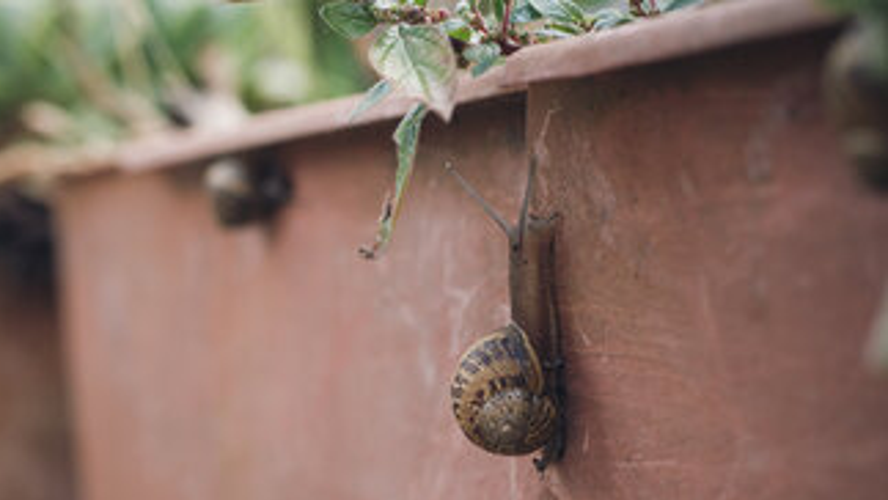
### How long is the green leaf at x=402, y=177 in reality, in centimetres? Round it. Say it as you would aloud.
four centimetres

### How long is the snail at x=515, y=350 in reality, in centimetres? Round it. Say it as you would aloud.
seven centimetres

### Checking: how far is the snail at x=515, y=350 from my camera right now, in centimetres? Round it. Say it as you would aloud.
fifty-seven centimetres

